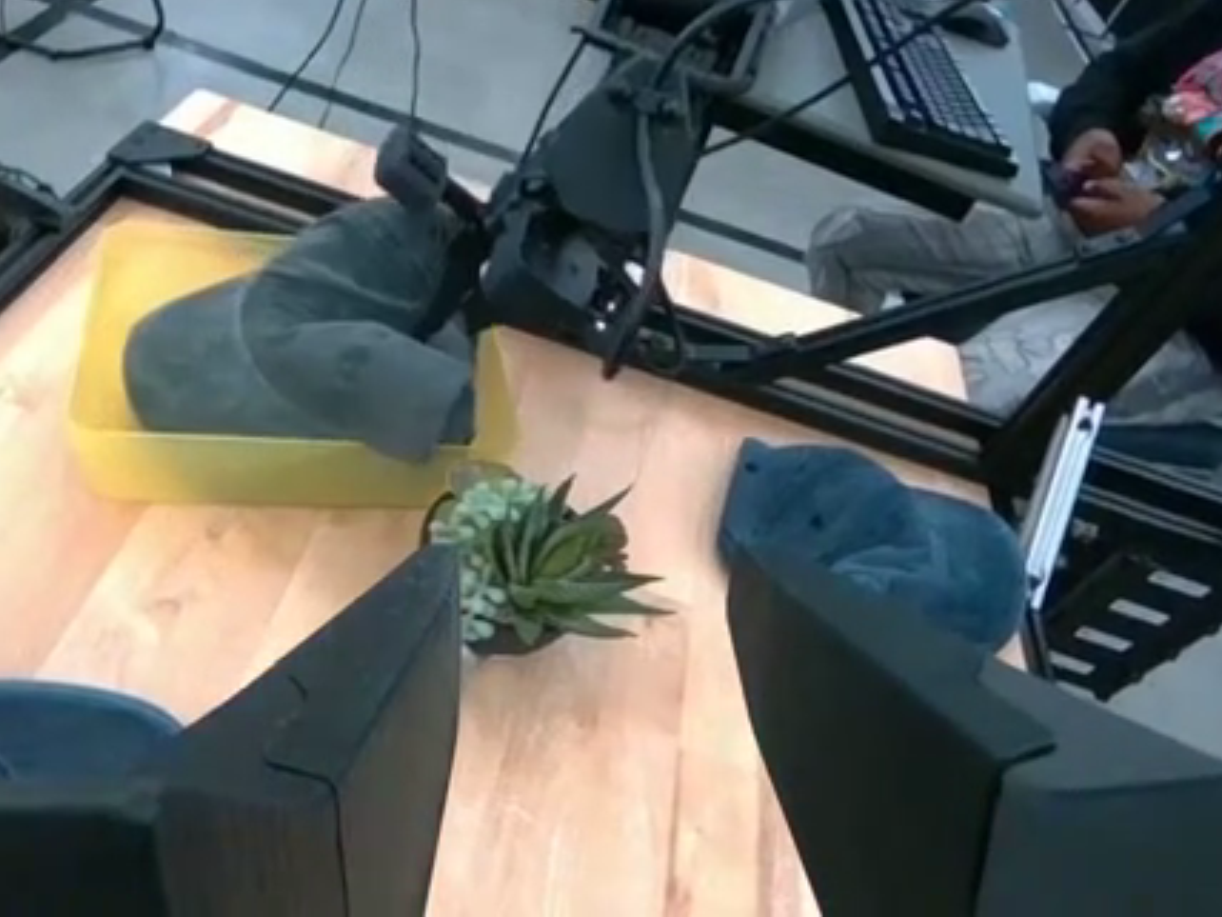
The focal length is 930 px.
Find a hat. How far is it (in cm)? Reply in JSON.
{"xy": [823, 512], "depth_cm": 62.4}
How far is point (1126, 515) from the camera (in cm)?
71.8
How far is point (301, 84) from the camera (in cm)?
258.6
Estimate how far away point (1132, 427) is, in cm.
141.3
